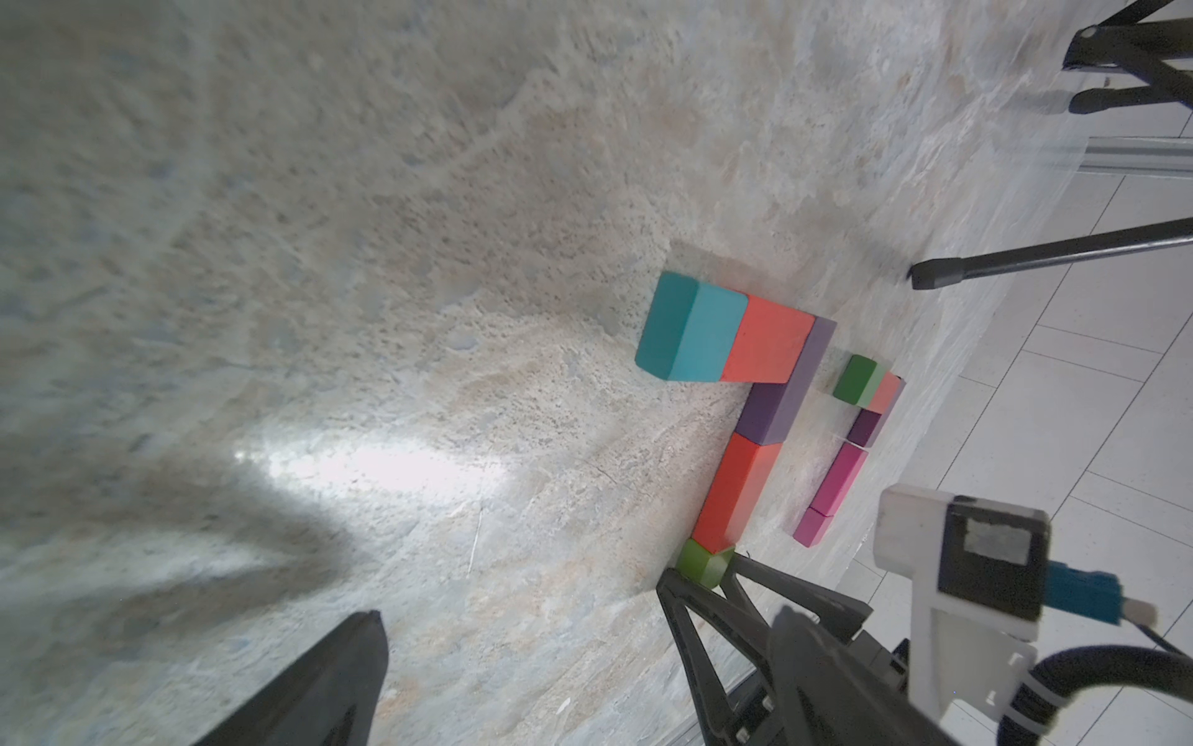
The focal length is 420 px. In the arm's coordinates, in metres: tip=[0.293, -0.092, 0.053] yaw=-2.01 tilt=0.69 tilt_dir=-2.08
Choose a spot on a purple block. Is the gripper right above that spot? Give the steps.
Purple block: pixel (772, 402)
Going straight down, the gripper lands at: (491, 519)
Offset right in the picture ≈ 0.134 m
Offset up in the picture ≈ -0.007 m (measured in the arm's xy plane; from this camera angle, the point appears above the landing spot)
Picture right, in the arm's axes = (cos(yaw), sin(yaw)) = (cos(-2.01), sin(-2.01)) = (-0.425, -0.905)
Picture up, in the arm's axes = (-sin(yaw), cos(yaw)) = (0.905, -0.425)
Move = offset right × picture right + offset up × picture up = 0.134 × (-0.425, -0.905) + (-0.007) × (0.905, -0.425) = (-0.063, -0.118) m
New position = tip + move = (0.293, -0.092) + (-0.063, -0.118) = (0.230, -0.210) m
Length of the move = √((-0.063)² + (-0.118)²) = 0.134 m
Lined up (within 0.02 m)? 0.134 ≥ 0.02, so no
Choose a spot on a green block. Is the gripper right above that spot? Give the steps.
Green block: pixel (702, 566)
Going straight down, the gripper lands at: (491, 519)
Offset right in the picture ≈ 0.103 m
Offset up in the picture ≈ -0.088 m
Picture right, in the arm's axes = (cos(yaw), sin(yaw)) = (cos(-2.01), sin(-2.01)) = (-0.425, -0.905)
Picture up, in the arm's axes = (-sin(yaw), cos(yaw)) = (0.905, -0.425)
Move = offset right × picture right + offset up × picture up = 0.103 × (-0.425, -0.905) + (-0.088) × (0.905, -0.425) = (-0.123, -0.056) m
New position = tip + move = (0.293, -0.092) + (-0.123, -0.056) = (0.170, -0.148) m
Length of the move = √((-0.123)² + (-0.056)²) = 0.135 m
Lined up (within 0.02 m)? 0.135 ≥ 0.02, so no
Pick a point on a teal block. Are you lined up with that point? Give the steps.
Teal block: pixel (693, 319)
Going straight down, the gripper lands at: (491, 519)
Offset right in the picture ≈ 0.064 m
Offset up in the picture ≈ 0.048 m
Picture right, in the arm's axes = (cos(yaw), sin(yaw)) = (cos(-2.01), sin(-2.01)) = (-0.425, -0.905)
Picture up, in the arm's axes = (-sin(yaw), cos(yaw)) = (0.905, -0.425)
Move = offset right × picture right + offset up × picture up = 0.064 × (-0.425, -0.905) + 0.048 × (0.905, -0.425) = (0.016, -0.078) m
New position = tip + move = (0.293, -0.092) + (0.016, -0.078) = (0.309, -0.170) m
Length of the move = √(0.016² + (-0.078)²) = 0.080 m
Lined up (within 0.02 m)? 0.080 ≥ 0.02, so no
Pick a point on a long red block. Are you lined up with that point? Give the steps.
Long red block: pixel (747, 462)
Going straight down, the gripper lands at: (491, 519)
Offset right in the picture ≈ 0.124 m
Offset up in the picture ≈ -0.034 m (measured in the arm's xy plane; from this camera angle, the point appears above the landing spot)
Picture right, in the arm's axes = (cos(yaw), sin(yaw)) = (cos(-2.01), sin(-2.01)) = (-0.425, -0.905)
Picture up, in the arm's axes = (-sin(yaw), cos(yaw)) = (0.905, -0.425)
Move = offset right × picture right + offset up × picture up = 0.124 × (-0.425, -0.905) + (-0.034) × (0.905, -0.425) = (-0.083, -0.098) m
New position = tip + move = (0.293, -0.092) + (-0.083, -0.098) = (0.210, -0.190) m
Length of the move = √((-0.083)² + (-0.098)²) = 0.128 m
Lined up (within 0.02 m)? 0.128 ≥ 0.02, so no
